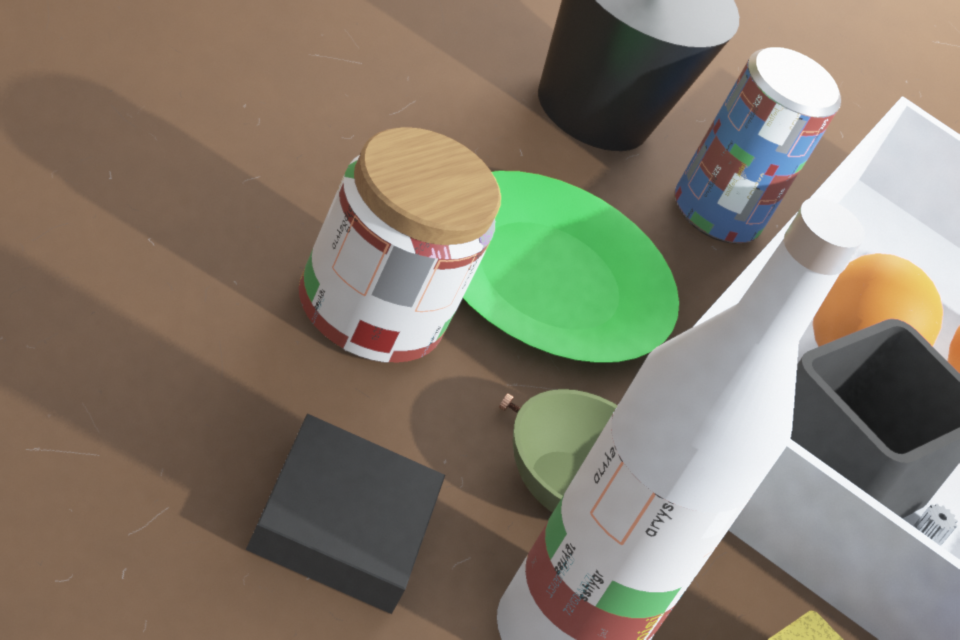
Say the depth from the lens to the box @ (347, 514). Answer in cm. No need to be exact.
102
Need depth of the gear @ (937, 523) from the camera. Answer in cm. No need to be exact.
118
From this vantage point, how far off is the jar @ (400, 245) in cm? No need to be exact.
107
